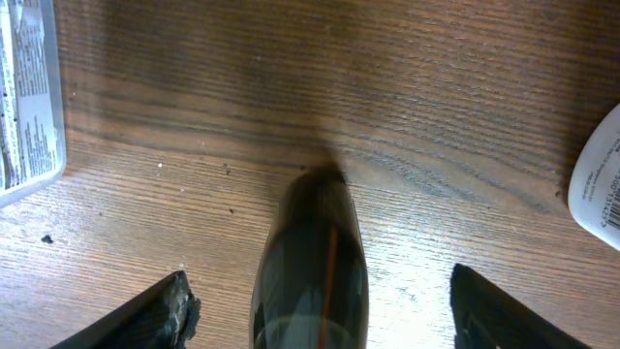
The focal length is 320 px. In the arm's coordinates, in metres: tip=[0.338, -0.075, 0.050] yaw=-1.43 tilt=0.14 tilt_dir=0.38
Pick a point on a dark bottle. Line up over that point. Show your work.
Dark bottle: at (308, 310)
Spot straight below the gripper: (311, 210)
Error right in the image ~ 0.002 m
Error up in the image ~ 0.011 m (measured parallel to the ground, though from here the point appears below the landing spot)
Image right, in the arm's axes = (cos(yaw), sin(yaw)) = (cos(-1.43), sin(-1.43)) = (0.140, -0.990)
Image up, in the arm's axes = (-sin(yaw), cos(yaw)) = (0.990, 0.140)
Move = error right * image right + error up * image up = 0.002 * (0.140, -0.990) + 0.011 * (0.990, 0.140) = (0.011, 0.000) m
Target = tip + move = (0.338, -0.075) + (0.011, 0.000) = (0.349, -0.075) m
Length of the move = sqrt(0.011**2 + 0.000**2) = 0.011 m
Lined up to begin with (within 0.02 m)? 0.011 < 0.02, so yes
